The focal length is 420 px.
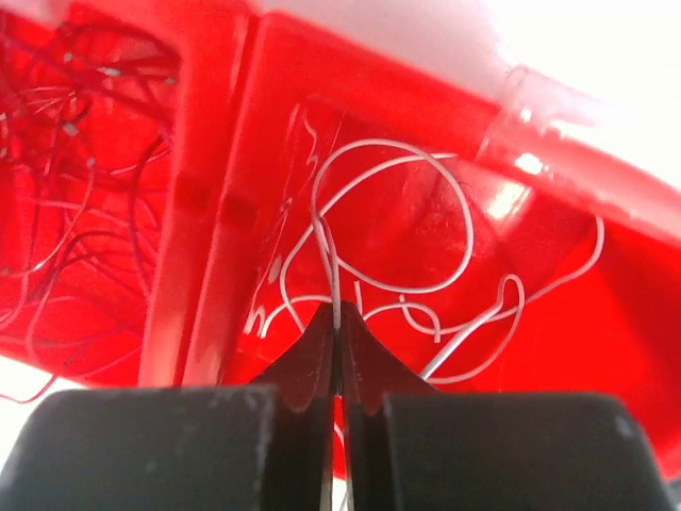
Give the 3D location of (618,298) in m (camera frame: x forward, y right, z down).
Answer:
(0.123, 0.083, 0.011)

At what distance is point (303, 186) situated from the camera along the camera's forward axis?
154 mm

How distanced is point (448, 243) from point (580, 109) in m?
0.095

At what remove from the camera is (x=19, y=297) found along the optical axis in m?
0.180

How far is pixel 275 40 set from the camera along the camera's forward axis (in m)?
0.063

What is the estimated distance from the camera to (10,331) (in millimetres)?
173

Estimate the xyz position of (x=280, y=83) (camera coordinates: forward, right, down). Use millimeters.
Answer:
(66, -10, -28)

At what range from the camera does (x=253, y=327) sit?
0.193 metres

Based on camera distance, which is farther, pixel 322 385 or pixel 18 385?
pixel 18 385

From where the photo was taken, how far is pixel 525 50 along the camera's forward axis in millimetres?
121

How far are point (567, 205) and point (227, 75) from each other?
0.404 ft

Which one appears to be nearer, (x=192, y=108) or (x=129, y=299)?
(x=192, y=108)

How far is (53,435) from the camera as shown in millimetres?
31

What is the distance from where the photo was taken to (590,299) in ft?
0.445

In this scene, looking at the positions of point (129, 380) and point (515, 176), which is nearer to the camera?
point (515, 176)

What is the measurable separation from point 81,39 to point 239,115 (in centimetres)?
11.1

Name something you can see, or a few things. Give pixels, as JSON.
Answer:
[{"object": "thin white cable", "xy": [469, 229]}]

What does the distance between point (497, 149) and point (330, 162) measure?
88mm
